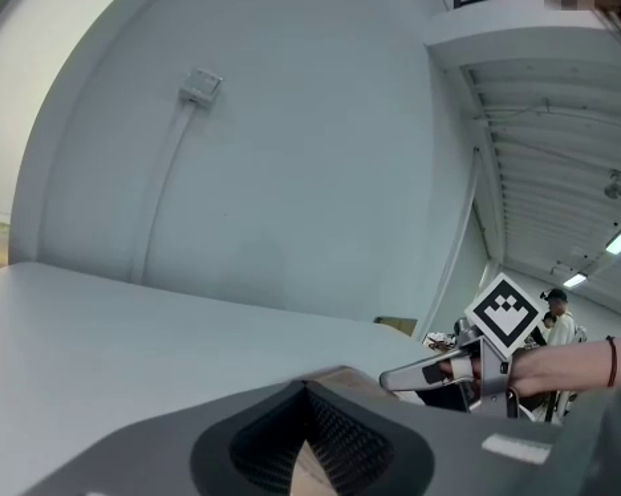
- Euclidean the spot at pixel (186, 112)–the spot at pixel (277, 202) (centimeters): 35.1
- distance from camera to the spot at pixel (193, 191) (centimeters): 46.7
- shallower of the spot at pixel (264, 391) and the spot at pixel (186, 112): spot at pixel (264, 391)
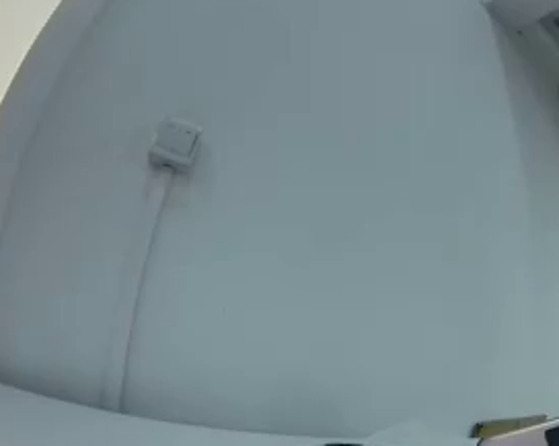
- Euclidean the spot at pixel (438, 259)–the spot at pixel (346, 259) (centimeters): 30.7
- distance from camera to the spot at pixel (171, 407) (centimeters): 55.2
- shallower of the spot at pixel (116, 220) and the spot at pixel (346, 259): spot at pixel (116, 220)
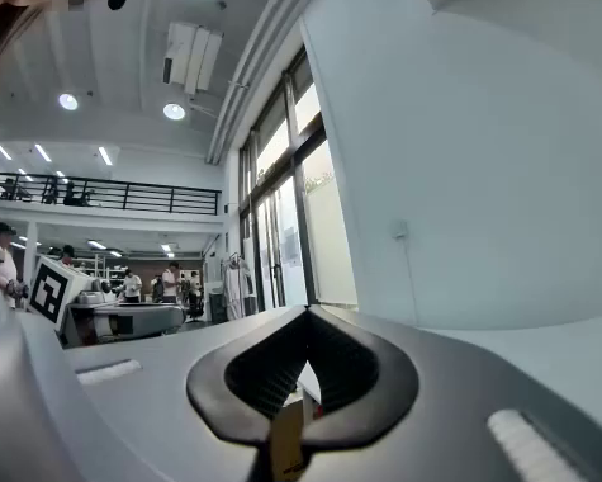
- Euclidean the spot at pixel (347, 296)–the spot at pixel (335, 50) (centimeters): 244.8
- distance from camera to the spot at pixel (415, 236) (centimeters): 88.6
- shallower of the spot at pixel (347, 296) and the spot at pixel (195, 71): spot at pixel (347, 296)
